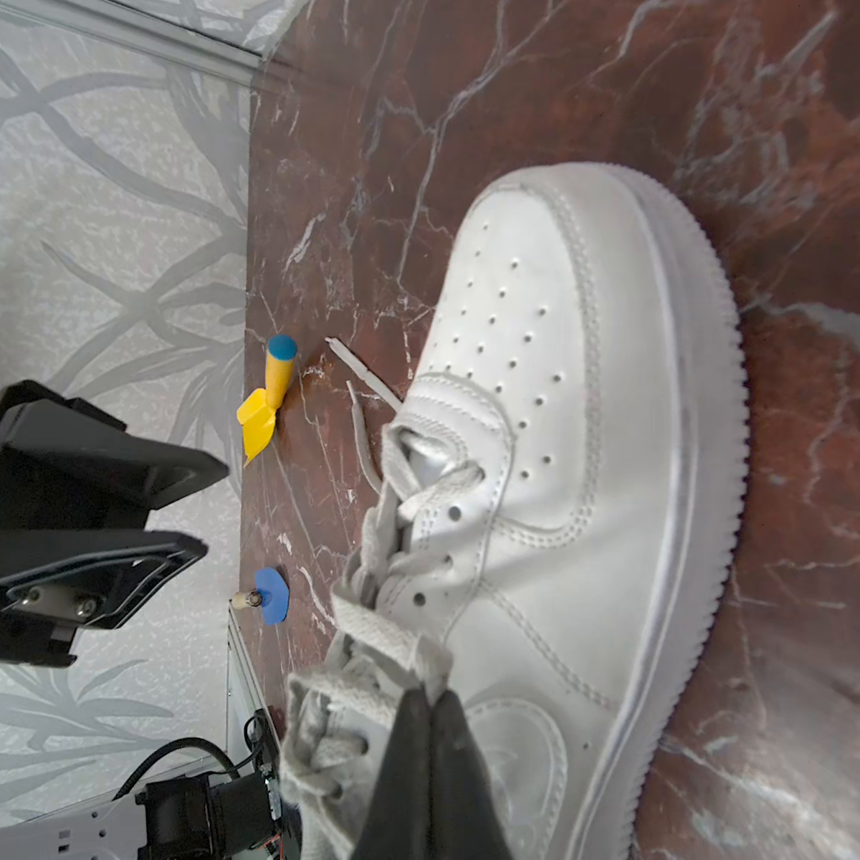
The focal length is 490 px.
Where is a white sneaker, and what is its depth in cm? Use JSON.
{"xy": [538, 568], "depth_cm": 12.9}
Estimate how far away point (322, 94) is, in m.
0.390
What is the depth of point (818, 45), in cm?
11.8
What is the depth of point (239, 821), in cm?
50.2
